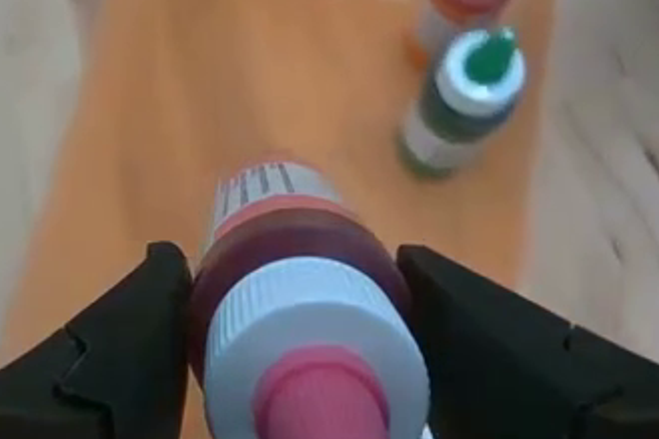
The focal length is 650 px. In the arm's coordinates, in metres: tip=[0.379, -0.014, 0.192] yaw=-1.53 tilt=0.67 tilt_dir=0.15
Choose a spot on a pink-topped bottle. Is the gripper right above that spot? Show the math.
Pink-topped bottle: at (295, 343)
Where the gripper would land: (297, 270)
Gap right in the picture ~ -0.001 m
Gap up in the picture ~ -0.013 m
Picture right, in the arm's axes = (cos(yaw), sin(yaw)) = (cos(-1.53), sin(-1.53)) = (0.041, -0.999)
Picture up, in the arm's axes = (-sin(yaw), cos(yaw)) = (0.999, 0.041)
Move = gap right * picture right + gap up * picture up = -0.001 * (0.041, -0.999) + (-0.013) * (0.999, 0.041) = (-0.013, 0.000) m
Goal = tip + move = (0.379, -0.014) + (-0.013, 0.000) = (0.366, -0.014) m
Distance to move = sqrt((-0.013)**2 + 0.000**2) = 0.013 m
Lined up (within 0.02 m)? 0.013 < 0.02, so yes
